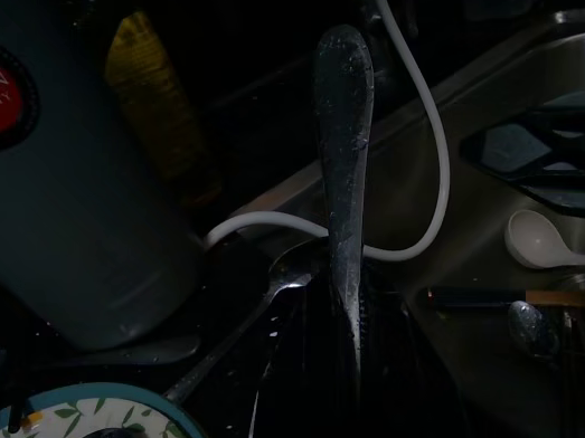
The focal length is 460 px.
is the white ladle located at [545, 239] more distant from the lens than the spoon located at [528, 329]
(yes/no) Answer: Yes
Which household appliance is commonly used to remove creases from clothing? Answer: An iron
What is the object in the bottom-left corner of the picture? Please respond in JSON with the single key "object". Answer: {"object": "plate with a blue rim and a leaf pattern"}
How far away does the spot at pixel [439, 124] sit from the point where this was shot? Measure in centimetres. Answer: 46.4
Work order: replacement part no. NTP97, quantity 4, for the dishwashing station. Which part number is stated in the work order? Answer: NTP97
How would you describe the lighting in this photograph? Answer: The photograph is very dimly lit, with much of the scene lost in deep shadow.
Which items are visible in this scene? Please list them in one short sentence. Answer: The scene includes metal cutlery, a white cable or tube, a large grey cylindrical object, a yellow bottle-like object, a patterned plate, a white ladle and a metal sink.
